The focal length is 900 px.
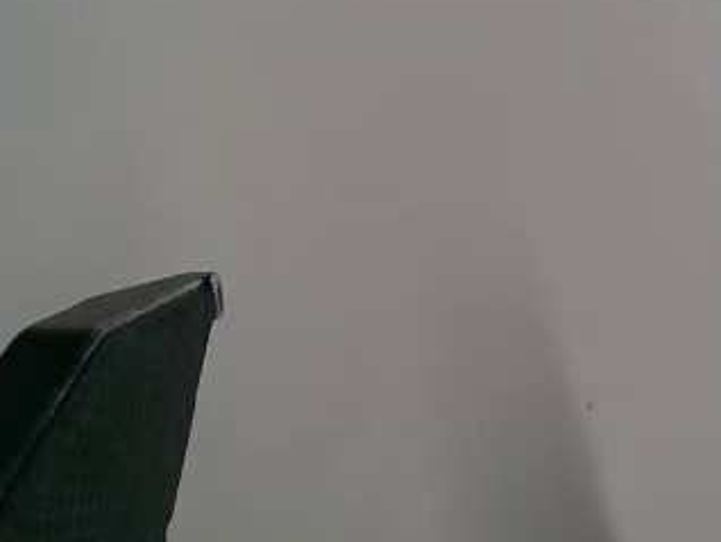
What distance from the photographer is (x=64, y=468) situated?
2.67 inches

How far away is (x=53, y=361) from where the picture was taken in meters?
0.072

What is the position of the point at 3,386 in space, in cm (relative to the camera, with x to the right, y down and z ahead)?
(-2.6, 0.8, 7.0)

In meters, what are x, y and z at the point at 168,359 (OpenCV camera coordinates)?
(-0.018, 0.008, 0.091)

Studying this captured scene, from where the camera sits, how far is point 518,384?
0.149 metres

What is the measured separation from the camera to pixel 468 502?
0.441 ft

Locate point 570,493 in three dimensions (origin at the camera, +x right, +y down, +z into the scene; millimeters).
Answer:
(33, 34, 138)

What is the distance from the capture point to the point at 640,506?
0.137 m

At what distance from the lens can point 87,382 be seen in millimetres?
71

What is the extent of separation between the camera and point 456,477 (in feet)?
0.449

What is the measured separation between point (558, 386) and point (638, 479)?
2.0 centimetres

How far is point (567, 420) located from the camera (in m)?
0.146

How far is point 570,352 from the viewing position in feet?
0.506
